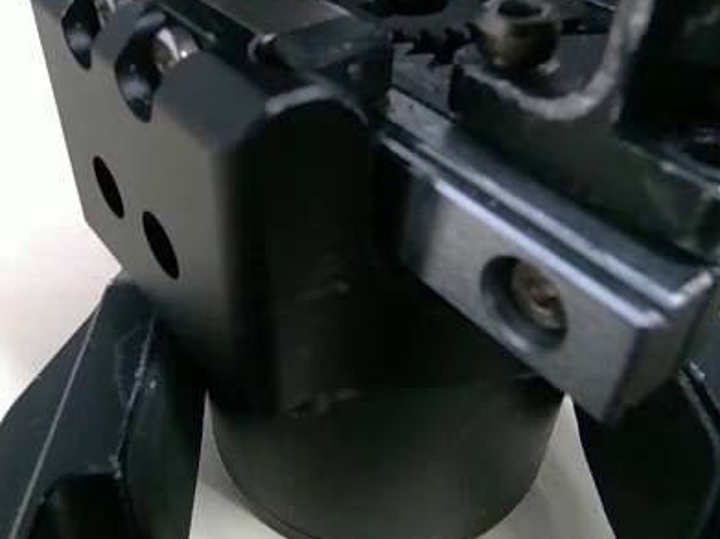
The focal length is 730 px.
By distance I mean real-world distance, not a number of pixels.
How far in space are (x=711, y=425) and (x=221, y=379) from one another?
43mm

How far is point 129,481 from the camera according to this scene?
0.196 ft

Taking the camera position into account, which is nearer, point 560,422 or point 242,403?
point 242,403

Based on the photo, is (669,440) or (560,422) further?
(560,422)

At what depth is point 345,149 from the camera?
0.172ft

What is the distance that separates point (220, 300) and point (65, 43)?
27 mm

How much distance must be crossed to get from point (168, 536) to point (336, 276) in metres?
0.032

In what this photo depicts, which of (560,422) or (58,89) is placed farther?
(560,422)

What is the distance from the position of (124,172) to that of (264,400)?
2.4 centimetres

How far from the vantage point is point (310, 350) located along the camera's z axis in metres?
0.062

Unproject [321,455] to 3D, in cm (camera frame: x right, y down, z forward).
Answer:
(-0.4, 1.9, 7.7)

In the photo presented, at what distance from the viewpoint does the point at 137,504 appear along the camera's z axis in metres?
0.061

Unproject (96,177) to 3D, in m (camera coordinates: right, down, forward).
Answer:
(-0.025, -0.009, 0.068)

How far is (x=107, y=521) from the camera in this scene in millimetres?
61

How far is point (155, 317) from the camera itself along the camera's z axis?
71 mm

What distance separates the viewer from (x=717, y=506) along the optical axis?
6.4 cm

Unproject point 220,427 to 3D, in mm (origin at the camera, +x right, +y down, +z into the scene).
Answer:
(-16, 18, 85)

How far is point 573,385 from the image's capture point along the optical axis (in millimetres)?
55

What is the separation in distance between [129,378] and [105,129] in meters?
0.022

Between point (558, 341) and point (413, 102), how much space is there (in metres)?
0.021

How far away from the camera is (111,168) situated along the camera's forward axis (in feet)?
0.211
